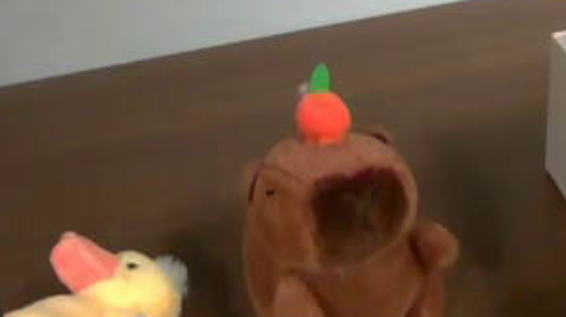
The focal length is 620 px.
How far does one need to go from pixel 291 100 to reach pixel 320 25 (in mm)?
147

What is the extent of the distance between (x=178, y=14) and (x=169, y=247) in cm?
29.6

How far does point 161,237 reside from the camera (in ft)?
1.296

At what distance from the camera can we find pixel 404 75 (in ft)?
1.663

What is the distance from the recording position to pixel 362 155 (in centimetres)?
24.5

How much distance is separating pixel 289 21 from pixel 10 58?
0.280 metres

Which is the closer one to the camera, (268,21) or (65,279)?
(65,279)

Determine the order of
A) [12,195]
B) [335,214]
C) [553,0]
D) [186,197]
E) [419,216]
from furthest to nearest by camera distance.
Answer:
[553,0] > [12,195] > [186,197] > [419,216] > [335,214]

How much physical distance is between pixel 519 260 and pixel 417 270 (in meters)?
0.076

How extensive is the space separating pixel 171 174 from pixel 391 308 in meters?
0.220

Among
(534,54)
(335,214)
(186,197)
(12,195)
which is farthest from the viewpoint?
(534,54)

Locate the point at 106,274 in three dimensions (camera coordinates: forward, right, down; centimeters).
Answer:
(30.4, -8.3, 5.4)

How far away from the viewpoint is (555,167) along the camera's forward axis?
36.2cm

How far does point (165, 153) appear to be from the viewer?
47.5 cm

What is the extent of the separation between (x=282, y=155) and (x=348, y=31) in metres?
0.374

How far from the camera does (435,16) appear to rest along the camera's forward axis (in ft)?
1.946

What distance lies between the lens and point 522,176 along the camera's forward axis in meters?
0.377

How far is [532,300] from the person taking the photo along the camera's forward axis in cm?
30.3

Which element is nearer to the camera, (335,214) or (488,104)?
(335,214)

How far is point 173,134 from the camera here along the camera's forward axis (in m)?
0.494

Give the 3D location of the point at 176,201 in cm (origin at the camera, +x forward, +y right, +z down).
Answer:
(42.2, -7.0, 2.8)

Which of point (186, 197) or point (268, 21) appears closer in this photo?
point (186, 197)

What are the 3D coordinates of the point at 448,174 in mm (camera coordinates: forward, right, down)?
(392, 105, 10)
